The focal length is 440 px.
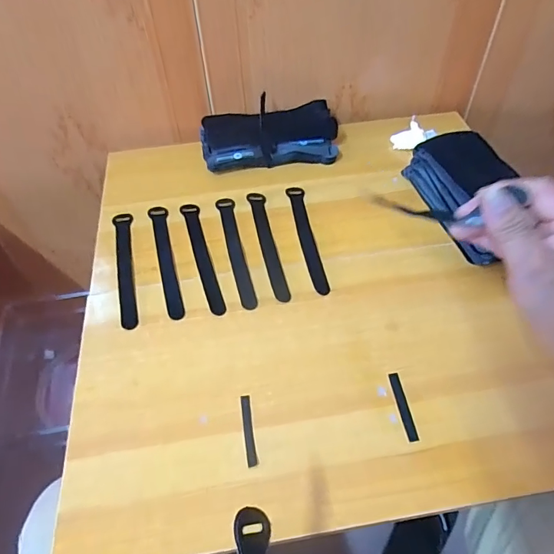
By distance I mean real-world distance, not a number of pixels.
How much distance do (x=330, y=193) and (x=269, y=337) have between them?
0.264 m

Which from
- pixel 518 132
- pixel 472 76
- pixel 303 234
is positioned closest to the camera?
pixel 303 234

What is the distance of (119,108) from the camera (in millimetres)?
713

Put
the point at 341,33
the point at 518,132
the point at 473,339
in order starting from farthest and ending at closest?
1. the point at 518,132
2. the point at 341,33
3. the point at 473,339

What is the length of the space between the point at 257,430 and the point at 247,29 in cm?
55.1

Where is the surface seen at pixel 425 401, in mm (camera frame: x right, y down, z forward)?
(151, 127, 452)

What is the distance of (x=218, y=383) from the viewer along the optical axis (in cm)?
47.2

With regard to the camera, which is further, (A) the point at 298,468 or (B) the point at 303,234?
(B) the point at 303,234

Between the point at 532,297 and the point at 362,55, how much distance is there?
1.758ft

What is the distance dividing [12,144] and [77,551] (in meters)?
0.637

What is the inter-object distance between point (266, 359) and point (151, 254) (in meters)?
0.223

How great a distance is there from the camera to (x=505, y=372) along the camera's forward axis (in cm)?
45.2

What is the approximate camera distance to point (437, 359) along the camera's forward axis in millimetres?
472

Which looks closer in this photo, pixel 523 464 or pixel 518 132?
pixel 523 464

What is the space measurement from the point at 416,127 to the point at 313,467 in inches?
21.17

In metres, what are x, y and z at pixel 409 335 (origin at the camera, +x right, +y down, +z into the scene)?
(0.147, 0.065, 0.493)

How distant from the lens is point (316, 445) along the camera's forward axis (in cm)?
42.2

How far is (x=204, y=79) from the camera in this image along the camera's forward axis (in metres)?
0.688

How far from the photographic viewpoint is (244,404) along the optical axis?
1.490 ft

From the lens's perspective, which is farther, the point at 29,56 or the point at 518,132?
the point at 518,132

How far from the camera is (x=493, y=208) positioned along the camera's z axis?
31.4 cm

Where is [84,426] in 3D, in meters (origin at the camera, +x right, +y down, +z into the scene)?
(-0.190, 0.147, 0.438)

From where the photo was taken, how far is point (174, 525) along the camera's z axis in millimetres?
387
